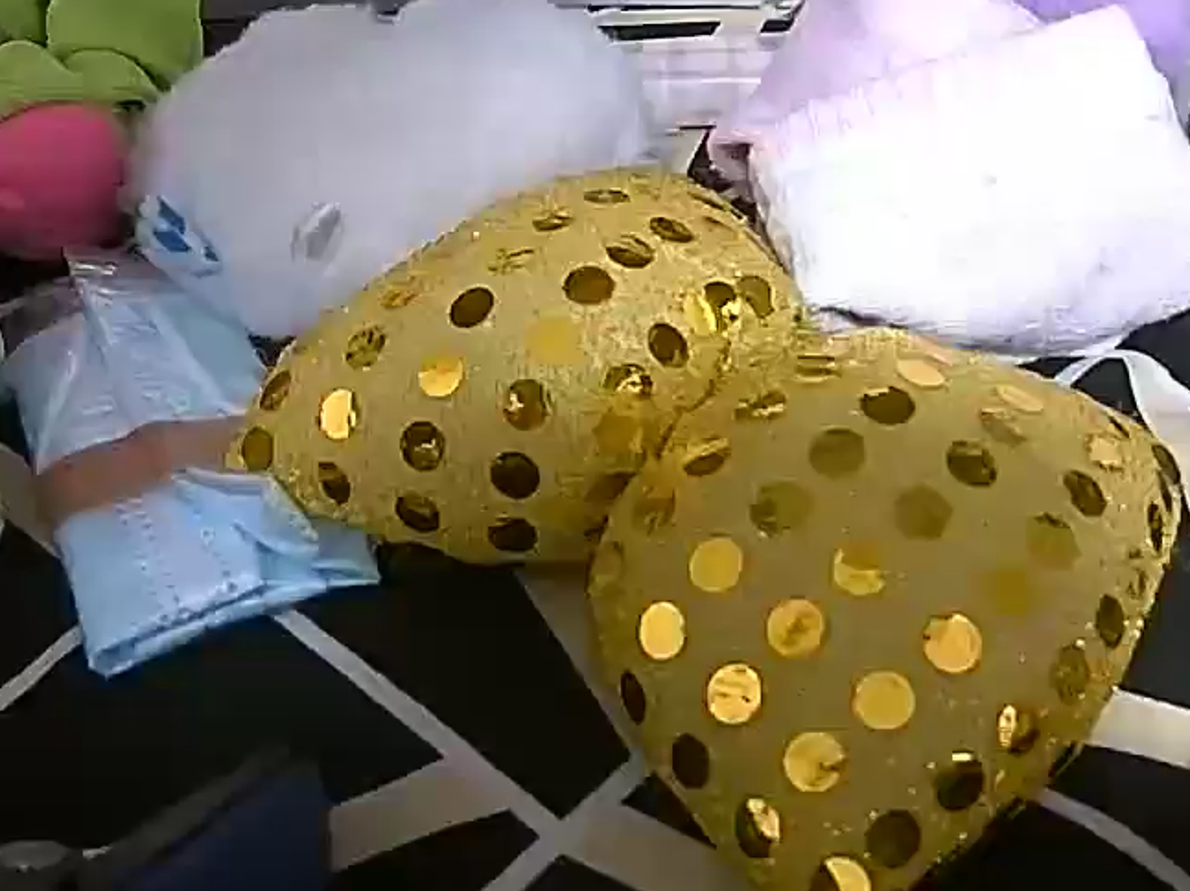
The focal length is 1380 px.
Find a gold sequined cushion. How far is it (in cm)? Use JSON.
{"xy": [877, 582], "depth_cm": 14.1}
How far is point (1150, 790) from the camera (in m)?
0.158
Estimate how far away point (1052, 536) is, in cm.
14.8
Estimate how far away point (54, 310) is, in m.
0.204
